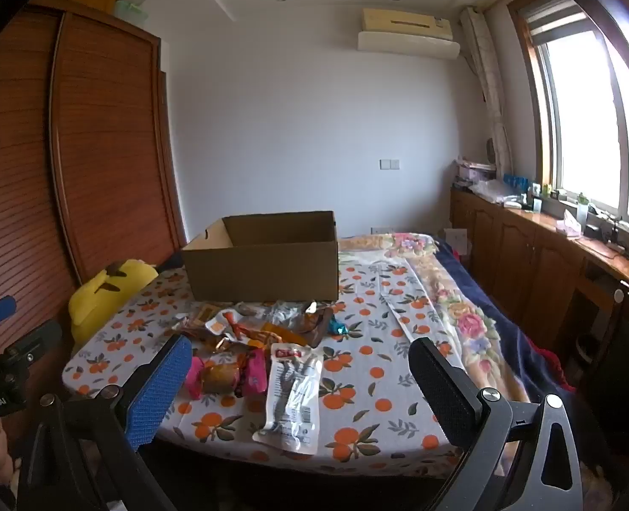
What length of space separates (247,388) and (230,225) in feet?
1.61

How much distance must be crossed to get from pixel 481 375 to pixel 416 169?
1905mm

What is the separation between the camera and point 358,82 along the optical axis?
1.81m

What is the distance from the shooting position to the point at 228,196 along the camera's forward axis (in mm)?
2253

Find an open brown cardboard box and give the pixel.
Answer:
[261, 259]

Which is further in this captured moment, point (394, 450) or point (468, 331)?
point (468, 331)

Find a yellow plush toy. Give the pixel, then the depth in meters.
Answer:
(104, 295), 0.623 meters

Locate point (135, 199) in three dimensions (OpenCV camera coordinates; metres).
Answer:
(-0.826, -0.269, 0.988)

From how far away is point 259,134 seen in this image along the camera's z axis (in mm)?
2029

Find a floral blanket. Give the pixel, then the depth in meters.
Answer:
(456,303), 0.864 meters

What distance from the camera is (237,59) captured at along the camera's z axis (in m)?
1.75

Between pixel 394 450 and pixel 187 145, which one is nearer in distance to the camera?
pixel 394 450

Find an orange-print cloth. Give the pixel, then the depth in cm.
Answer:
[375, 388], 30.0 cm

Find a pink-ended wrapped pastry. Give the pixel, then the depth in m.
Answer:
(223, 377), 0.291 m

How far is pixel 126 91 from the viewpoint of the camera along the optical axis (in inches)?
31.32

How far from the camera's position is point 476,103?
1755mm

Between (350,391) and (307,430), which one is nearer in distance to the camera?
(307,430)

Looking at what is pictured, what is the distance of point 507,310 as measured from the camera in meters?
1.31

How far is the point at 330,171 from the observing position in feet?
6.98

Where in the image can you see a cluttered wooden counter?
(558,239)

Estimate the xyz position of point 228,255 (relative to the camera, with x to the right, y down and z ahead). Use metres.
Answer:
(-0.157, 0.000, 0.462)

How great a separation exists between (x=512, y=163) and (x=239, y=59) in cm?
242.9

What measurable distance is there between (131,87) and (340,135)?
161.4 centimetres
